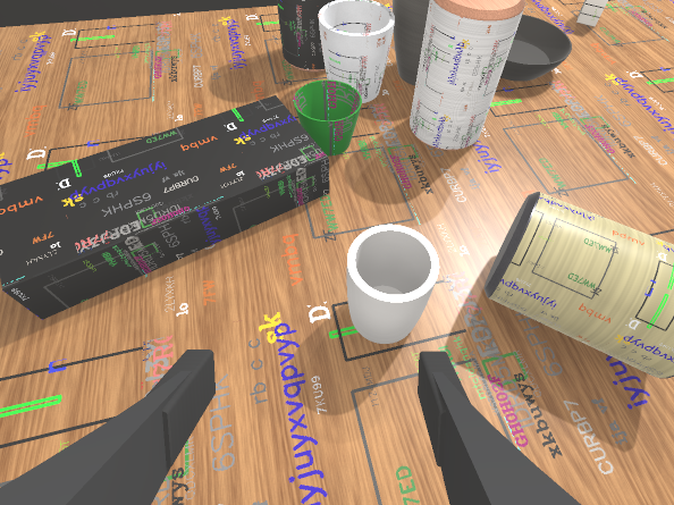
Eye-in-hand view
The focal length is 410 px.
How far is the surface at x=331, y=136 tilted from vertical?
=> about 12 deg
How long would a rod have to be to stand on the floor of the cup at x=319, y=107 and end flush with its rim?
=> about 4 centimeters
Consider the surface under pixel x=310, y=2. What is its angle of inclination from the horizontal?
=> about 90 deg
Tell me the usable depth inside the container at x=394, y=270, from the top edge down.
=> about 6 centimeters
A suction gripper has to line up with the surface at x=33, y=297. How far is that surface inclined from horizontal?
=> about 90 deg
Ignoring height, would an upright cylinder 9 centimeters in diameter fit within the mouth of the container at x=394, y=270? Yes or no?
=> no
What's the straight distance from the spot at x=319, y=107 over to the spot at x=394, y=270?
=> about 18 centimeters
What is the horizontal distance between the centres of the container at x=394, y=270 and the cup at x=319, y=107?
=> about 17 centimeters
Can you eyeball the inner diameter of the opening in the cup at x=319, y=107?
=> about 5 centimeters
